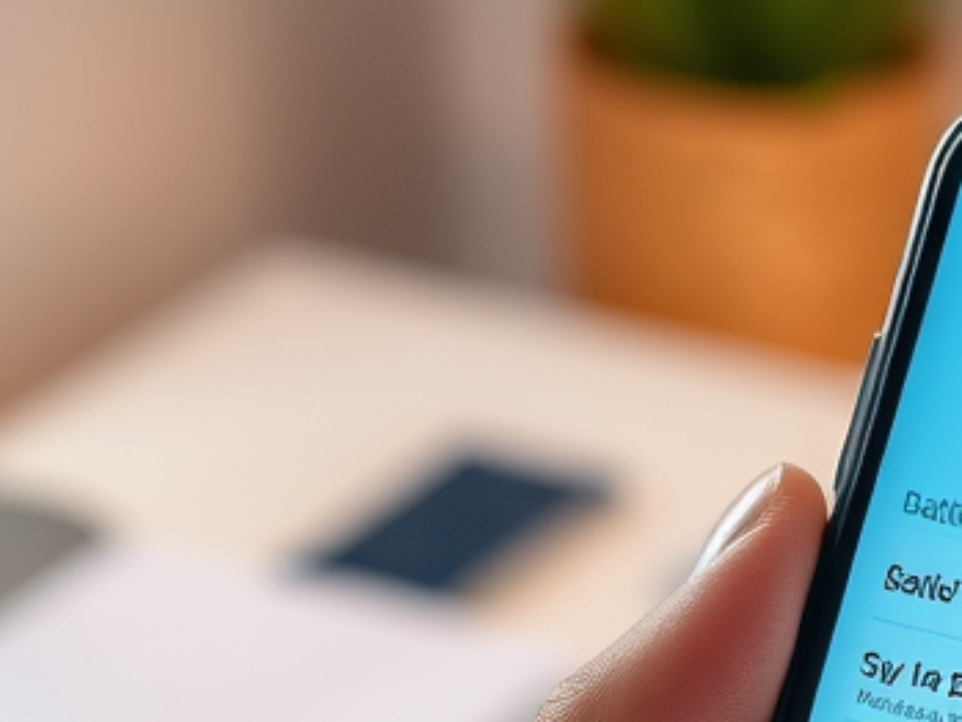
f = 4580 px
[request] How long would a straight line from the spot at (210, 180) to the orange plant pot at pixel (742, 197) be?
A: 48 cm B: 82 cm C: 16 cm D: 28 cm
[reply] D
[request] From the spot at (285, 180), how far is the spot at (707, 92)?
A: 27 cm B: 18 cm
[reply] A
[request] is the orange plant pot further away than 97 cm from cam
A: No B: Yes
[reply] B
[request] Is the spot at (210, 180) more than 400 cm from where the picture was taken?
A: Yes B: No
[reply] B
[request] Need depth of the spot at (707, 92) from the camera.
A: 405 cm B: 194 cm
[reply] B
